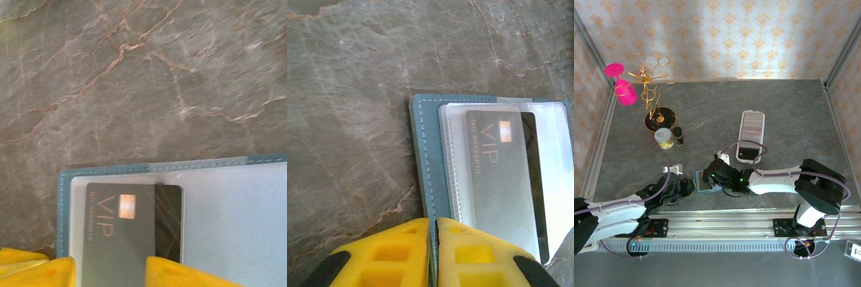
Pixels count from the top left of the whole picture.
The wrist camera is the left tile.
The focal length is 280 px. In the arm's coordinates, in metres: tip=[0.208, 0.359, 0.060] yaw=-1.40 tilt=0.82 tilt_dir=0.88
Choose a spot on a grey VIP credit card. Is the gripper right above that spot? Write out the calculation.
Grey VIP credit card: pixel (119, 232)
Going straight down, the gripper lands at: (152, 256)
Error right in the picture ≈ -0.018 m
Error up in the picture ≈ 0.008 m
Picture right, in the arm's axes = (cos(yaw), sin(yaw)) = (cos(-1.40), sin(-1.40)) = (0.170, -0.985)
Picture up, in the arm's axes = (-sin(yaw), cos(yaw)) = (0.985, 0.170)
Move = error right × picture right + error up × picture up = -0.018 × (0.170, -0.985) + 0.008 × (0.985, 0.170) = (0.005, 0.019) m
New position = tip + move = (0.208, 0.359) + (0.005, 0.019) = (0.213, 0.378) m
Distance to move = √(0.005² + 0.019²) = 0.01965 m
Lined up (within 0.02 m)? 0.01965 < 0.02, so yes
